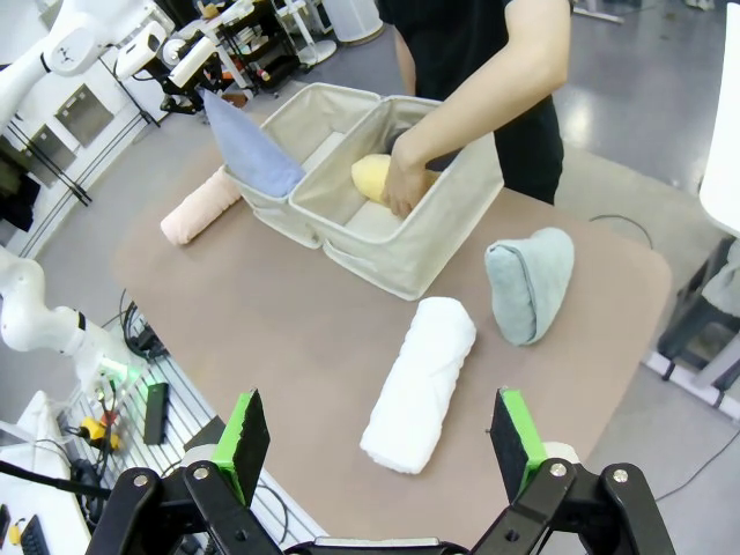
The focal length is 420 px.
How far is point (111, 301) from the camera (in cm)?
238.1
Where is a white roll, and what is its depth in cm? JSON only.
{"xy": [401, 434], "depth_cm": 46.3}
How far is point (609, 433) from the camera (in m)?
1.20
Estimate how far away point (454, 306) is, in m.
0.52
